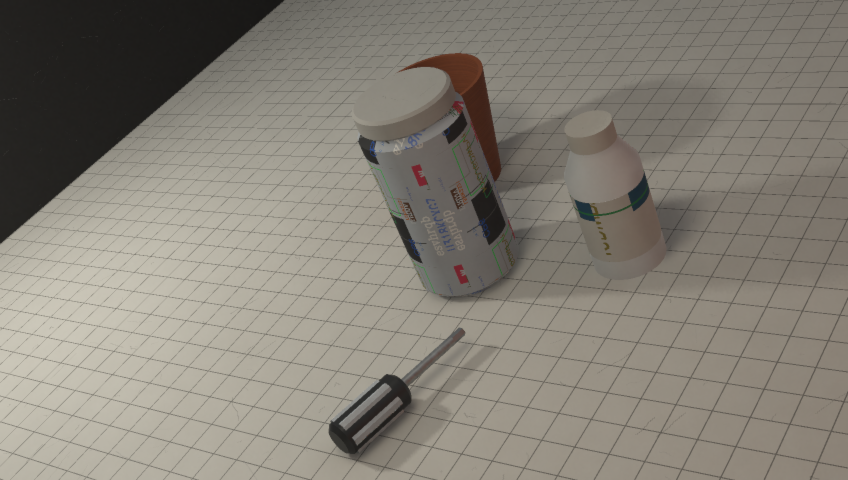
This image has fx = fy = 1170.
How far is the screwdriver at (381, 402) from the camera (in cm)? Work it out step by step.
True span ≈ 11.1 cm
Edge pixels: (335, 444), (462, 329)
Span in pixels = √((462 − 335)² + (444 − 329)²) = 171 px
Distance = focal length × true span / span in pixels = 1170 × 11.1 / 171 = 75.9 cm
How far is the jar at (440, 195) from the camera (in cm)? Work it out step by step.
True span ≈ 15.5 cm
Edge pixels: (392, 75), (478, 291)
Span in pixels = √((478 − 392)² + (291 − 75)²) = 232 px
Distance = focal length × true span / span in pixels = 1170 × 15.5 / 232 = 78.2 cm
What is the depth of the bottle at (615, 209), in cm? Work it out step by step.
True span ≈ 11.2 cm
Edge pixels: (583, 113), (638, 276)
Span in pixels = √((638 − 583)² + (276 − 113)²) = 172 px
Distance = focal length × true span / span in pixels = 1170 × 11.2 / 172 = 76.2 cm
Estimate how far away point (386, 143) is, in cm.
73.5
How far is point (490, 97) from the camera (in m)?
1.024
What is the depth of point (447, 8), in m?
1.217
